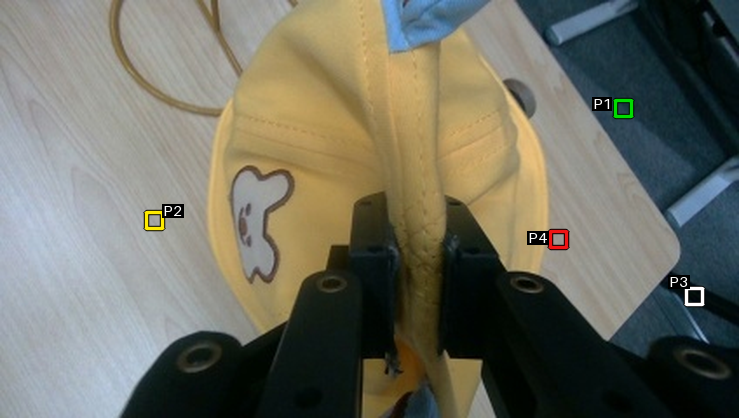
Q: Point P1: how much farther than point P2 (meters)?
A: About 1.06 meters.
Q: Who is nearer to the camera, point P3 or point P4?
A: Point P4.
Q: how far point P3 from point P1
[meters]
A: About 0.69 meters.
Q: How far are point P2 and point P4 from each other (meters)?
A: About 0.37 meters.
